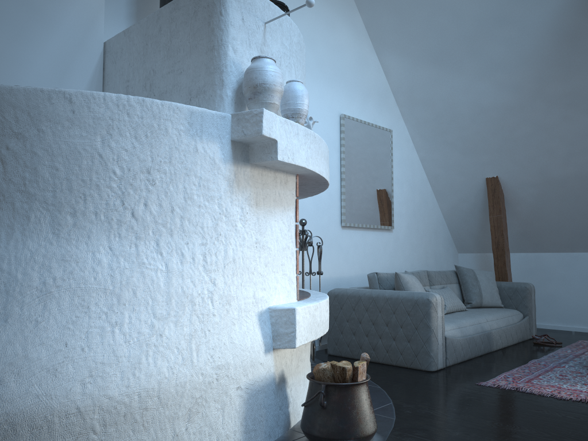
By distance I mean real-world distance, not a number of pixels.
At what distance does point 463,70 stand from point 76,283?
15.9 feet

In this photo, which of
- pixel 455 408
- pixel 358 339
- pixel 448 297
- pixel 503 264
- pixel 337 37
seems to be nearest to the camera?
pixel 455 408

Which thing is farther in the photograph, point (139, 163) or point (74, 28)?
point (74, 28)

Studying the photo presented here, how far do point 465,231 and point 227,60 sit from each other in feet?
17.2

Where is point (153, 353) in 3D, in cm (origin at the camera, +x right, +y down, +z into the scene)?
(-55, 52, 200)

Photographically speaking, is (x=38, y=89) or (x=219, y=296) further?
(x=219, y=296)

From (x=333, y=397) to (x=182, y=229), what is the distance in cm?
106

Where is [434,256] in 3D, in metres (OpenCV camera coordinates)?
(1.87, 0.47, 6.74)

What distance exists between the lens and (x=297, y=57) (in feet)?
10.1

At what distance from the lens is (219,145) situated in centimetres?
240

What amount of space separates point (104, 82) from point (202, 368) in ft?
6.82

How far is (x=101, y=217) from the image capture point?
2.08m

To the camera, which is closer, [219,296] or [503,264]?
[219,296]

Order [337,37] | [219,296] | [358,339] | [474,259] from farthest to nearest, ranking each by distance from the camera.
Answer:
1. [474,259]
2. [337,37]
3. [358,339]
4. [219,296]

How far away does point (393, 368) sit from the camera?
4.14 meters

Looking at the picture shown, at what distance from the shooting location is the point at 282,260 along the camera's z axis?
2.72 metres

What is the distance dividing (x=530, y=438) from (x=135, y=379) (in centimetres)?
194

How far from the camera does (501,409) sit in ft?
9.92

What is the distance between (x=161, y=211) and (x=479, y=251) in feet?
18.9

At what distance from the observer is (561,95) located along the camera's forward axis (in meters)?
5.15

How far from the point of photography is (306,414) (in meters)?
2.49

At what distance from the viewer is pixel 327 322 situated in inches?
119

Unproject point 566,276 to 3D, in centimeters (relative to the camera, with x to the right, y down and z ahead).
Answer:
(335, 69, 627)
